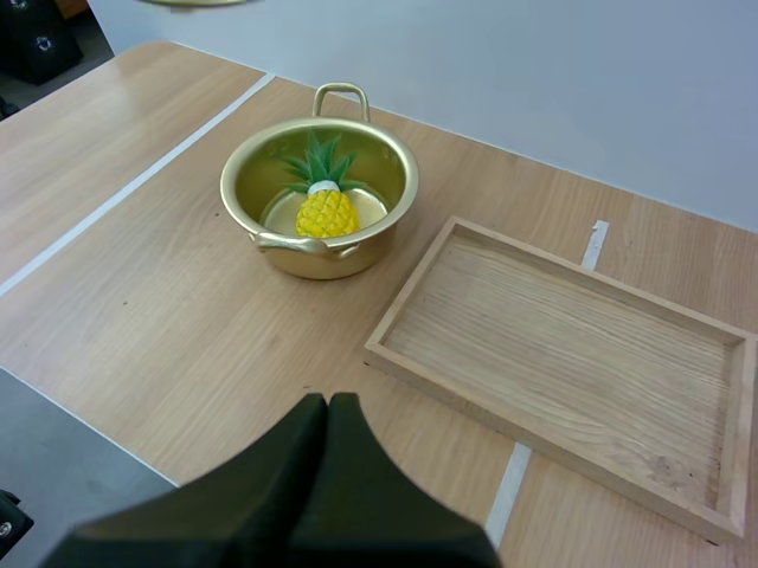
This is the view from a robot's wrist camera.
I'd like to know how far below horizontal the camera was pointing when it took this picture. 54°
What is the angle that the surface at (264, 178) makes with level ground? 77°
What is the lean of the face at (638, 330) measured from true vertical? 89°
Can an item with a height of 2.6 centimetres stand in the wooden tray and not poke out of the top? no
